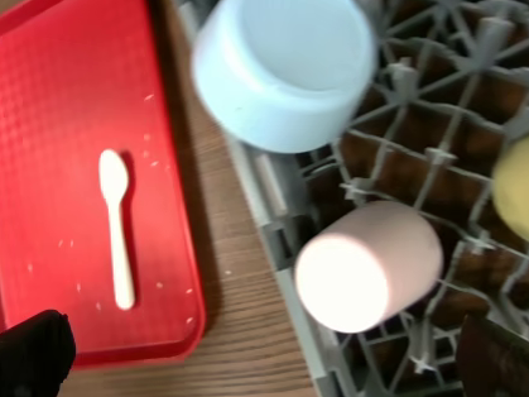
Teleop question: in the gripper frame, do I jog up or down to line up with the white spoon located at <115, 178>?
It's down in the gripper's frame.
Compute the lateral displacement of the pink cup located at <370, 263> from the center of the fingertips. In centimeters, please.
Something like 5.7 cm right.
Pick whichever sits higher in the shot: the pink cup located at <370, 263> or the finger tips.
In the shot, the pink cup located at <370, 263> appears higher than the finger tips.
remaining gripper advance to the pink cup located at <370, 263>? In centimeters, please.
Estimated 10.7 cm.
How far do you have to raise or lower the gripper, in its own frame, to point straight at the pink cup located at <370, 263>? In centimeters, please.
Move 5.7 cm down.
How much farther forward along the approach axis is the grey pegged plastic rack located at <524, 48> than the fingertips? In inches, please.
8.6 in in the pointing direction.
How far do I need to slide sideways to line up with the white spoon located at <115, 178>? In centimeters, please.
About 14.7 cm left.
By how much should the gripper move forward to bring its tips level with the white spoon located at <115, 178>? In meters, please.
That'd be 0.300 m.
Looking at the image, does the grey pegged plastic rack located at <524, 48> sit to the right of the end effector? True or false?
true
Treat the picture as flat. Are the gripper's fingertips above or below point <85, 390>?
In the picture, the gripper's fingertips are above point <85, 390>.
